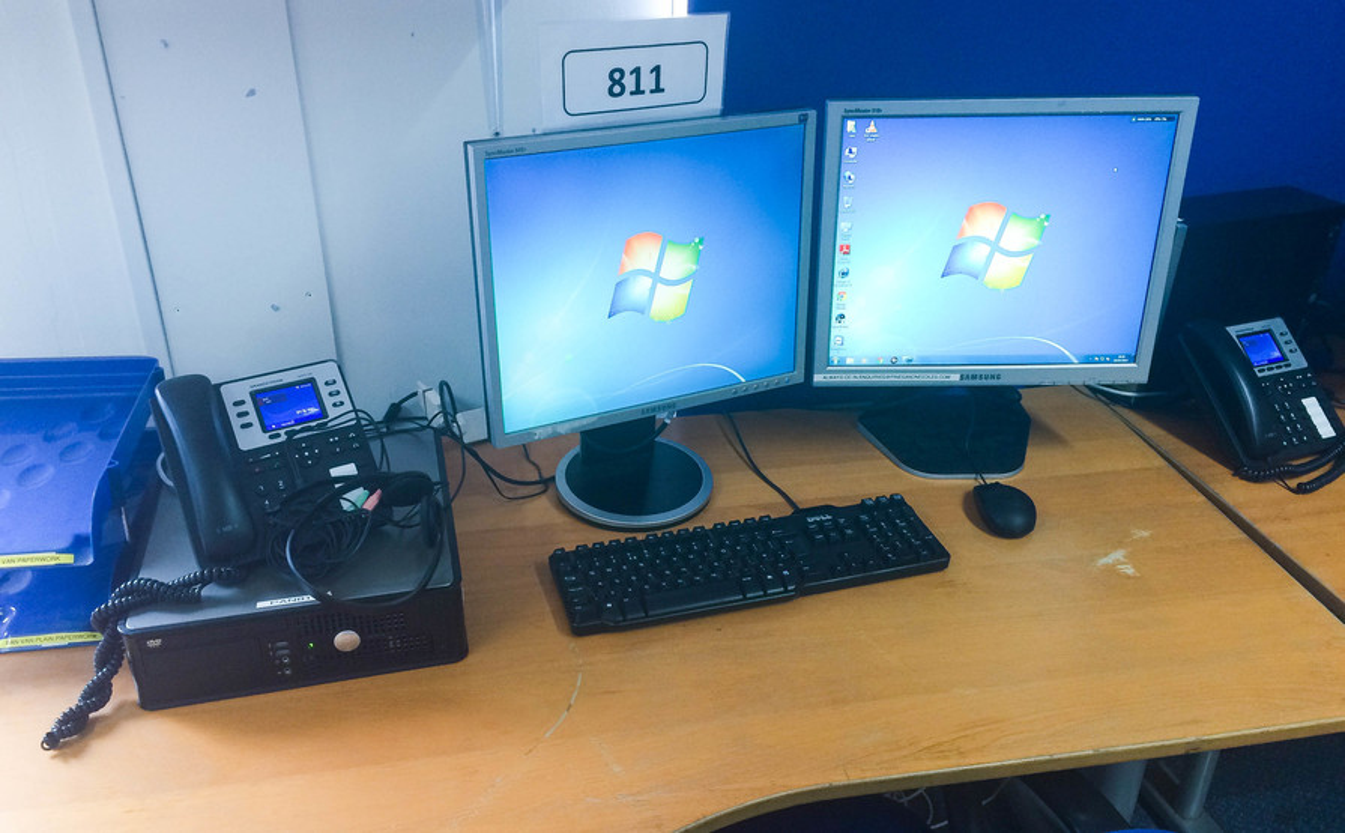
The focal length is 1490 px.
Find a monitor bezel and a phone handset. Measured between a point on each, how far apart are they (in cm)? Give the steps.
Monitor bezel: pixel (994, 370), depth: about 174.7 cm
Phone handset: pixel (203, 471), depth: about 141.5 cm
Offset across the image: about 83.0 cm
Depth offset = 174.7 - 141.5 = 33.2 cm
Total distance = sqrt(offset across the image^2 + depth offset^2) = sqrt(83.0^2 + 33.2^2) = 89.4 cm
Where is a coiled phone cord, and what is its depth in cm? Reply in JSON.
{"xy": [117, 645], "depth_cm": 138.9}
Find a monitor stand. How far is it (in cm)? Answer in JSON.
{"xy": [952, 432], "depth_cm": 181.9}
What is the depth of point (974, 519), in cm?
166.9
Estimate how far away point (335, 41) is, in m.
1.588
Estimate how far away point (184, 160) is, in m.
1.581
